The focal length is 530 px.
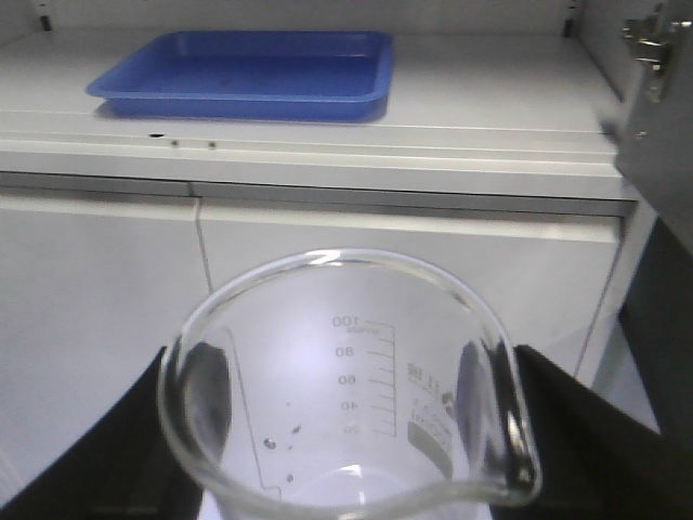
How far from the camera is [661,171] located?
1.340ft

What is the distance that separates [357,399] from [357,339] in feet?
0.054

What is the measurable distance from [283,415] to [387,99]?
543 mm

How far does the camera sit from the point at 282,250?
550 millimetres

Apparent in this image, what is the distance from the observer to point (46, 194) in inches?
22.74

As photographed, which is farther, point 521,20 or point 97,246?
point 521,20

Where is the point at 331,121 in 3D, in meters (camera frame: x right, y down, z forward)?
(-0.016, -0.131, 0.578)

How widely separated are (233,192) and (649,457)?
0.500m

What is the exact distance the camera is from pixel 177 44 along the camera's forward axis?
771mm

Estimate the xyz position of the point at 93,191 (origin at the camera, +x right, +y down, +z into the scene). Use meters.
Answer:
(-0.268, -0.055, 0.570)

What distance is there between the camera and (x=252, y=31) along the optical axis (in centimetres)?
76.3

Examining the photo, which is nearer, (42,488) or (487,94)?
(42,488)

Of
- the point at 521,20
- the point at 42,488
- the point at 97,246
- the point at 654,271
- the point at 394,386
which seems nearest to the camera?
the point at 42,488

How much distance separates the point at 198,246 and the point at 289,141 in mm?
148

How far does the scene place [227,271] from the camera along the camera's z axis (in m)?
0.579

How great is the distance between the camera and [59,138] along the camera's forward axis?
557 millimetres

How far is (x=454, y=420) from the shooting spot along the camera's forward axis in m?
0.118

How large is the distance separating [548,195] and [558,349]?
18.7 centimetres

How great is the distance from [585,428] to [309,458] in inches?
2.94

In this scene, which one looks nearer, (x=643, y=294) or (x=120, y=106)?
(x=643, y=294)

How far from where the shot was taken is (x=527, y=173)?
0.484m

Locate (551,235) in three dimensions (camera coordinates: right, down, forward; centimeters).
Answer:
(19.4, -0.7, 51.1)

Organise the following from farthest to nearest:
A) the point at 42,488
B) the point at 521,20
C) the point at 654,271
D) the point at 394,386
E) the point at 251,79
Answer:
the point at 521,20
the point at 251,79
the point at 654,271
the point at 394,386
the point at 42,488
